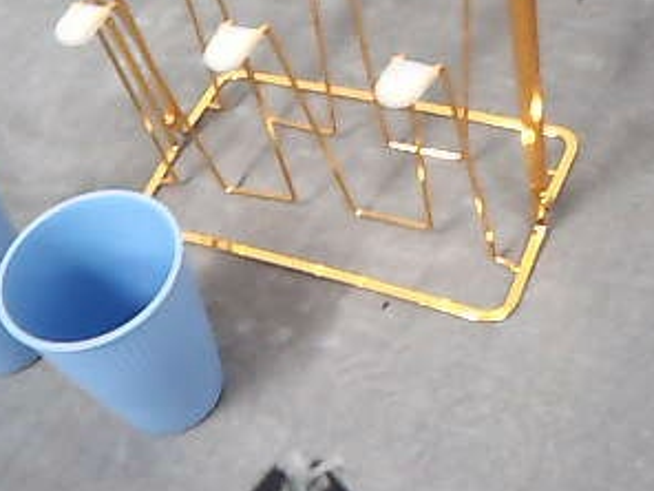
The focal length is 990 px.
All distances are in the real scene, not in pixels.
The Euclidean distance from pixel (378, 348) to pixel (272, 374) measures 2.1 in.
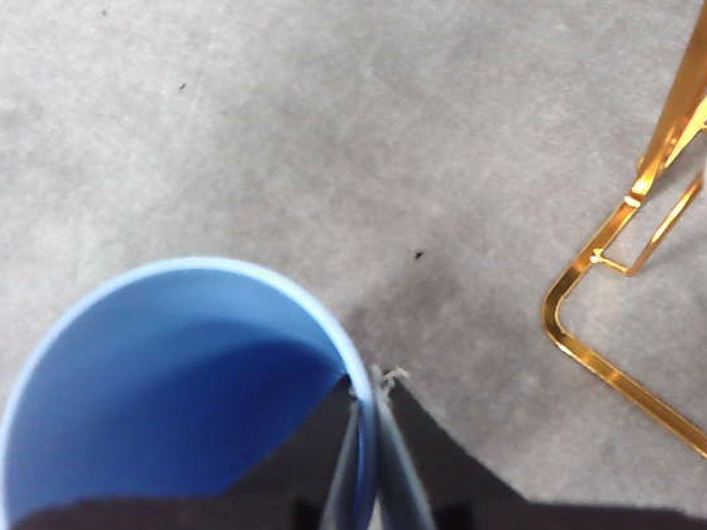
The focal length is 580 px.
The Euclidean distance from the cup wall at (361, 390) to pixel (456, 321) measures 4.3 in.
